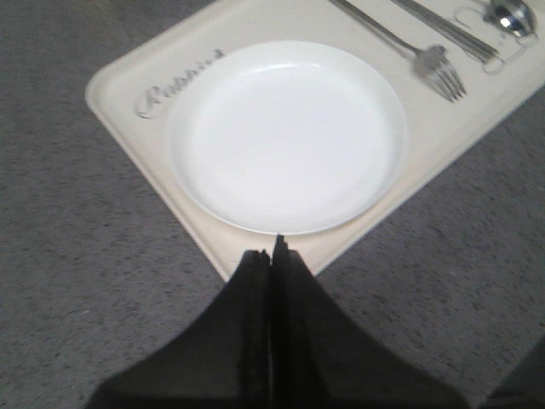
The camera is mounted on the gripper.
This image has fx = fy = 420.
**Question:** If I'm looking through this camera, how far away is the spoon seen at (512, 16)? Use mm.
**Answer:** approximately 380 mm

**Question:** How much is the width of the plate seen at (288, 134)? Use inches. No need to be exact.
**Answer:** approximately 7 in

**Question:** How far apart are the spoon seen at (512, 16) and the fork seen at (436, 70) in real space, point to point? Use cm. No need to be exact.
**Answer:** approximately 10 cm

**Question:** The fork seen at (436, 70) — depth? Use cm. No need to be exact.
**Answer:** approximately 36 cm

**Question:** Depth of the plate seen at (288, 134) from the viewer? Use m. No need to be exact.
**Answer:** approximately 0.34 m

